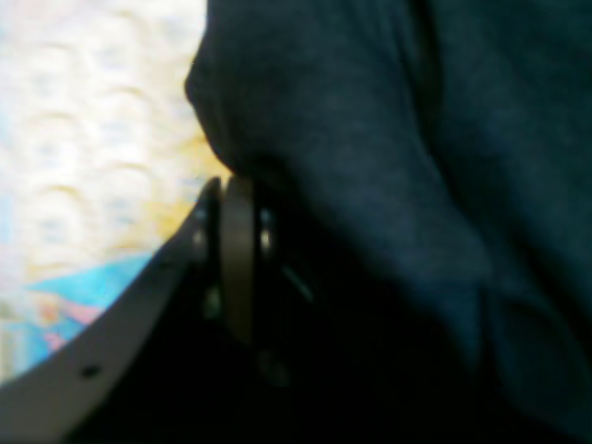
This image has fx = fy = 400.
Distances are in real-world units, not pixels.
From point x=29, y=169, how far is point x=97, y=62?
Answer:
Estimated: 4.4 centimeters.
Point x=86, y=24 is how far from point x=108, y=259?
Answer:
They're about 8.2 centimeters apart.
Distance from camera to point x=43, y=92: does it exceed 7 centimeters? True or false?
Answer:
True.
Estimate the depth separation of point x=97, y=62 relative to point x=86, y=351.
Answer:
Approximately 7.3 centimeters.
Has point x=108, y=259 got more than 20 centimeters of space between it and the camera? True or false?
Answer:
False.
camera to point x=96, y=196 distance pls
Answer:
Somewhere near 12.5 centimeters.
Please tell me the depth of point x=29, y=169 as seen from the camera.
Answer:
It's roughly 12.6 centimeters from the lens.
